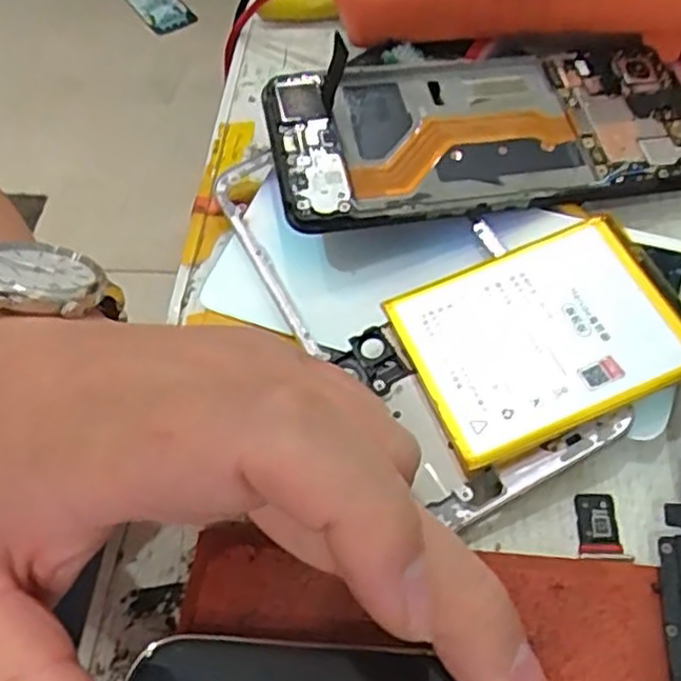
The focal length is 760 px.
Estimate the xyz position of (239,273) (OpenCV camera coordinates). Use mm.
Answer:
(-36, -24, 271)

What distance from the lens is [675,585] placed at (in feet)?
0.61

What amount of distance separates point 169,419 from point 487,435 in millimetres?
102

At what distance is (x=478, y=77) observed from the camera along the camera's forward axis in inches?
11.11

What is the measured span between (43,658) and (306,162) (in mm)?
167

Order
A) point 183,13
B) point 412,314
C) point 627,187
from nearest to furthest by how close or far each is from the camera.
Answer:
point 412,314 → point 627,187 → point 183,13

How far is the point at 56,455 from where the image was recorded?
0.14 metres

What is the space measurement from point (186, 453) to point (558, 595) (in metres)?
0.09

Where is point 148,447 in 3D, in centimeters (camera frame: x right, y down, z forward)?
(-3.4, 1.9, 13.6)

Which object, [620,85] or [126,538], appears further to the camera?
[620,85]

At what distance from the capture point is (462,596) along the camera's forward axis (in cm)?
14.2

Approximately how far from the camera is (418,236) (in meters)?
0.25

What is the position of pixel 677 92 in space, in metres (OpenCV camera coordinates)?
(0.124, -0.092, 0.277)

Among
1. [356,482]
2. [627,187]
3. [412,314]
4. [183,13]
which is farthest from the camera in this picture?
[183,13]

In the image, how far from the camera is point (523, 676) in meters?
0.14

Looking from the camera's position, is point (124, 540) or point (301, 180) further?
point (301, 180)

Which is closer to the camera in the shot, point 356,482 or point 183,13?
point 356,482

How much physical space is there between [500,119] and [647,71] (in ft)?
0.20

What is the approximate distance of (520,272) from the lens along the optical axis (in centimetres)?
22.9

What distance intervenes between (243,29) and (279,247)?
15.4 cm

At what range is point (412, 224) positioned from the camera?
24.8 cm

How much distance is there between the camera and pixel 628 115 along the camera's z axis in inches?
10.80

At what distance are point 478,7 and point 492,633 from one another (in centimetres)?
24.3
